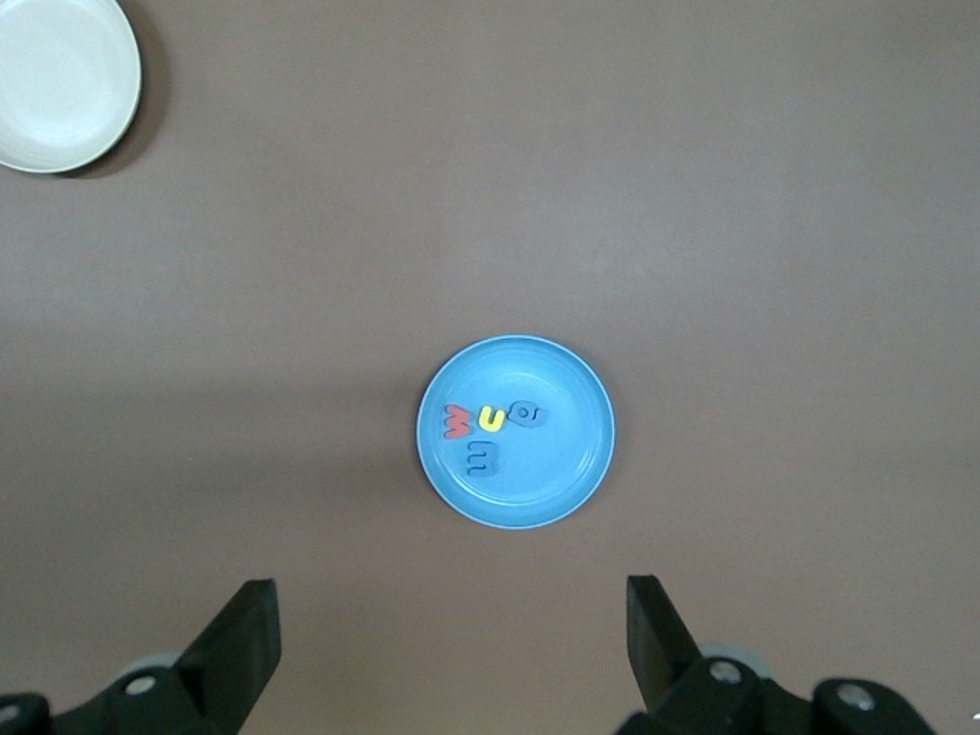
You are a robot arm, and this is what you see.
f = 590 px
Determine the physical width of the blue plate near (x=515, y=414). A rough figure will do. Tell me briefly.
Measured across, the blue plate near (x=515, y=414) comes to 198 mm.

How far back from the lens is the cream plate near (x=69, y=54)? A rough figure will do. Use a full sentence.
The scene depth at the cream plate near (x=69, y=54) is 583 mm.

